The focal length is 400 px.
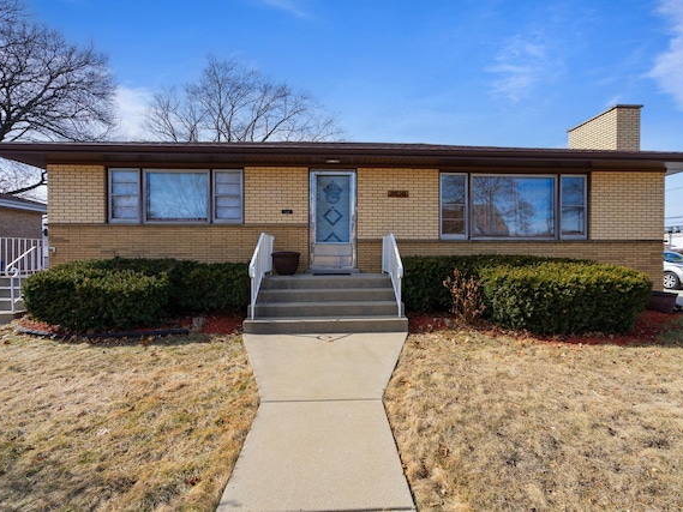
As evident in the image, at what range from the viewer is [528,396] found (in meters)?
3.82

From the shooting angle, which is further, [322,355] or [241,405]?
[322,355]

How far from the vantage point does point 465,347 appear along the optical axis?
5521 mm

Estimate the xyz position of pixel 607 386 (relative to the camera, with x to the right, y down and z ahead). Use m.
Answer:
(2.81, 1.38, 4.08)

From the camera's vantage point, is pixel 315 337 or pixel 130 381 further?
pixel 315 337

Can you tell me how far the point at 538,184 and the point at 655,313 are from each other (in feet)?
11.6

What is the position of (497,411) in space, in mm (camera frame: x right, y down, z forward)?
(1384, 1381, 3465)

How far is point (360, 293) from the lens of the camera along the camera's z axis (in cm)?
709

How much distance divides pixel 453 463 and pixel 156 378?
10.7 ft

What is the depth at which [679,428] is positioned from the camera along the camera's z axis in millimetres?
3165

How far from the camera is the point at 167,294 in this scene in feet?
21.6

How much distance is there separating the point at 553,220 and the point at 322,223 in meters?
5.33

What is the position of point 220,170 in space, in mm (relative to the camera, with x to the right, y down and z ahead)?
(-2637, -1861, 8714)

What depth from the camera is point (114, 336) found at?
19.8 feet

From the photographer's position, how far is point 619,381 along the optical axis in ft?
13.9

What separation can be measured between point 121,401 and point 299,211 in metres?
5.51

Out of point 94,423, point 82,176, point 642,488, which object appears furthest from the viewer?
point 82,176

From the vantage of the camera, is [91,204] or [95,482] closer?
[95,482]

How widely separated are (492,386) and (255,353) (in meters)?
2.94

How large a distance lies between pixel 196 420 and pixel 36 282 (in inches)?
176

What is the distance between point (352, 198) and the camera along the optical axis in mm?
8770

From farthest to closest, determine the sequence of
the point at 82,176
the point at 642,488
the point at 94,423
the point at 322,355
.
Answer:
1. the point at 82,176
2. the point at 322,355
3. the point at 94,423
4. the point at 642,488

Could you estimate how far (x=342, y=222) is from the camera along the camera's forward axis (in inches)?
349
